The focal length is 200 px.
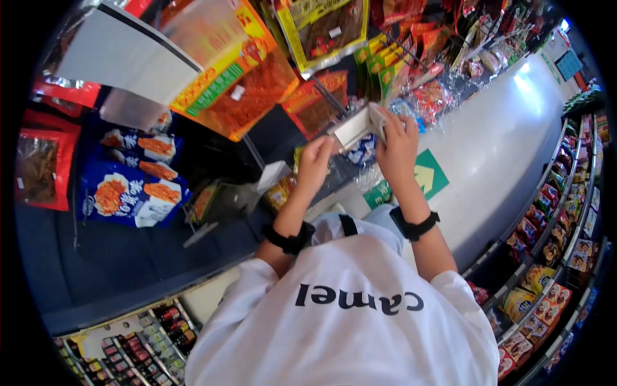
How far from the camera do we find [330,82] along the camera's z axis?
1.306ft

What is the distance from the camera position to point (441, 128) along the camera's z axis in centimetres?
96.3

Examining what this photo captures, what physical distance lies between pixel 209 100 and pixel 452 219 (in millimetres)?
1407

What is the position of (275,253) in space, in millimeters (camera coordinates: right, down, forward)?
(-68, 109, 330)

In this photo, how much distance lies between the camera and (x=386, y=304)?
0.20 meters

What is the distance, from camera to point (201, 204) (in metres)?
0.46

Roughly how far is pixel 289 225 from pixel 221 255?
53.9 cm

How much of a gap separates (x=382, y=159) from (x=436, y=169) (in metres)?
1.14

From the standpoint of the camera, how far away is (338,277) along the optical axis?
0.24 m

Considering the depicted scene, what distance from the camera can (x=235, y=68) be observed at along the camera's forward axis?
0.20 m

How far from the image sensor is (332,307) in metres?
0.19

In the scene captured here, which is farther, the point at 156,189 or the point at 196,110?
the point at 156,189

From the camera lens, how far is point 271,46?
204 mm

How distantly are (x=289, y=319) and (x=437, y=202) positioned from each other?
4.172 ft

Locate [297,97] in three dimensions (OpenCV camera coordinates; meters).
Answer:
(-0.037, -0.202, 0.392)

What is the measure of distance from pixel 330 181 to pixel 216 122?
0.91 m

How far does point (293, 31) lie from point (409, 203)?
1.084 feet

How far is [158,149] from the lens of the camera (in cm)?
26.8

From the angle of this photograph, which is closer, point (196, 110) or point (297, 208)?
point (196, 110)

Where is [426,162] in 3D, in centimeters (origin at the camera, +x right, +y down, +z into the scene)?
(77.1, -20.0, 119.7)
